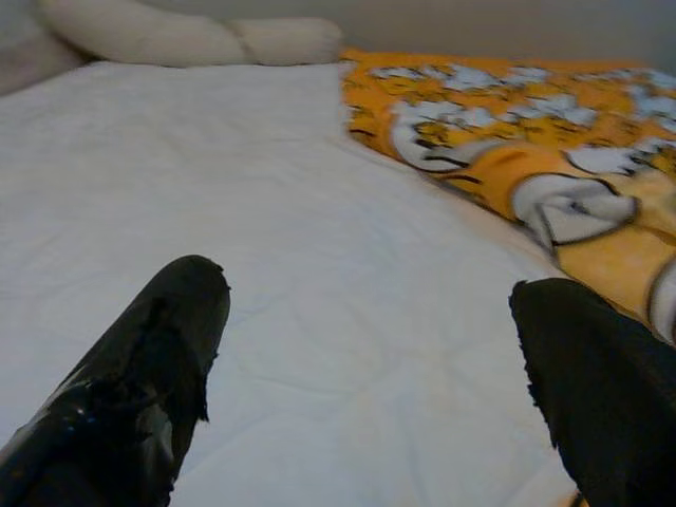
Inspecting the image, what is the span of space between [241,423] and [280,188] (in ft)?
1.109

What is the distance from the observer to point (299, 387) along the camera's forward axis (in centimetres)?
32.2

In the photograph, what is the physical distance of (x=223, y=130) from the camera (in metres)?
0.746

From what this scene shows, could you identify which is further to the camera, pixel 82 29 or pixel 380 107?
pixel 82 29

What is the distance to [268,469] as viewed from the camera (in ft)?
0.908

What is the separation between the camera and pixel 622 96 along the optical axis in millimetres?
878

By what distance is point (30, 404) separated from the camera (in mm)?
308

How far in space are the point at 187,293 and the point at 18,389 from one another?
32.7cm

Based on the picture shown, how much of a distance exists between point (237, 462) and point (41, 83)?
1030 mm

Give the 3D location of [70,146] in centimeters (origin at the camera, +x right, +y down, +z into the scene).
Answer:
(-42.6, -16.6, 67.9)

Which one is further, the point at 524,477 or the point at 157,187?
the point at 157,187

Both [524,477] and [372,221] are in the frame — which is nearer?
[524,477]

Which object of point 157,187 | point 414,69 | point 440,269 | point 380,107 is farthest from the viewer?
point 414,69

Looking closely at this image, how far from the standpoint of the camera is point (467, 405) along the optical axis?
1.017ft

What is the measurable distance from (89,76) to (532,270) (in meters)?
1.062

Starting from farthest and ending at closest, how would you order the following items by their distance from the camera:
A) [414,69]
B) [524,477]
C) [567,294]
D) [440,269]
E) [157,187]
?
[414,69] > [157,187] > [440,269] > [524,477] > [567,294]

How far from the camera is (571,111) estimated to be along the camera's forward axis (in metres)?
0.809

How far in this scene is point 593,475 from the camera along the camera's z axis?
7.1 centimetres

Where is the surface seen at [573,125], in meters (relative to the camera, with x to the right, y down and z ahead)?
(0.409, -0.219, 0.747)

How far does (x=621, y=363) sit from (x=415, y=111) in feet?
2.549

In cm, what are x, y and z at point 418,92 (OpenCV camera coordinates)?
(16.7, -33.0, 89.4)

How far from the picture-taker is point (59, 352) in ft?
1.132

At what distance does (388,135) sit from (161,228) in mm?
350
